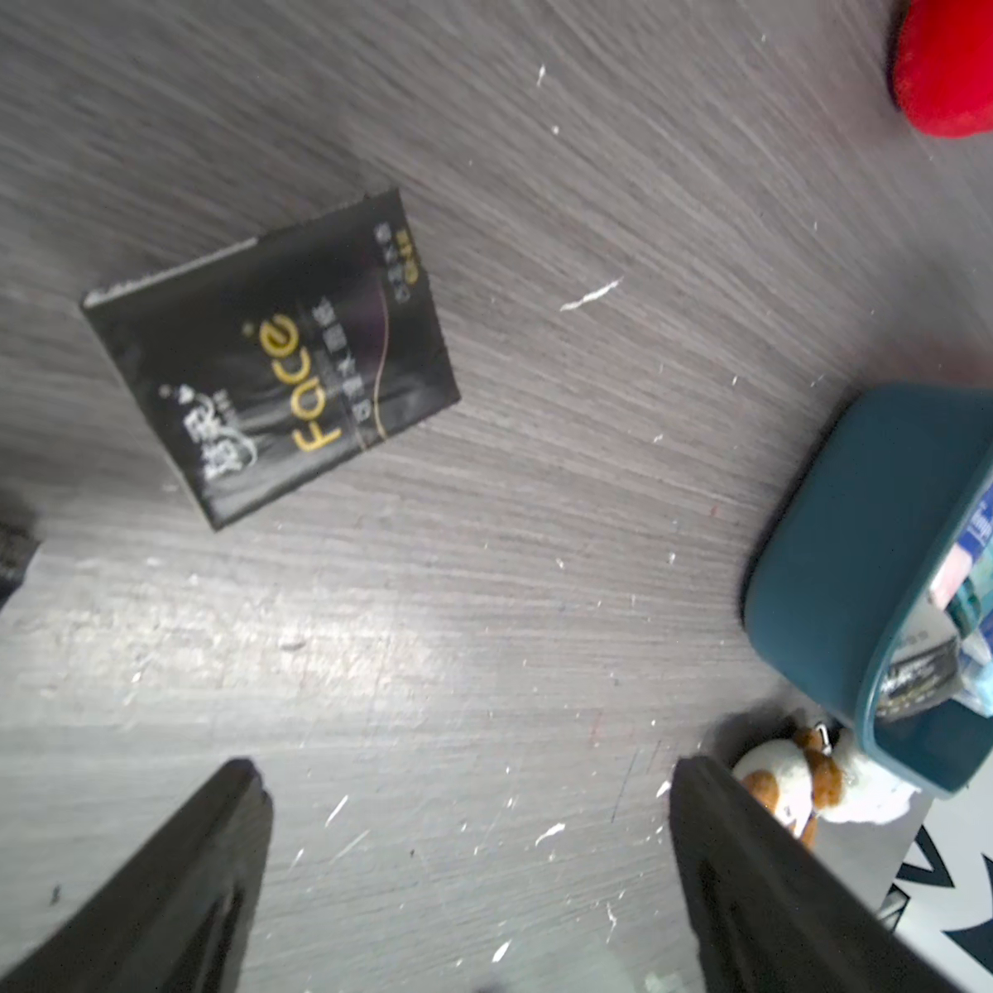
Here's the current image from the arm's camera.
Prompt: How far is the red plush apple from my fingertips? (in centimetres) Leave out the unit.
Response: 27.4

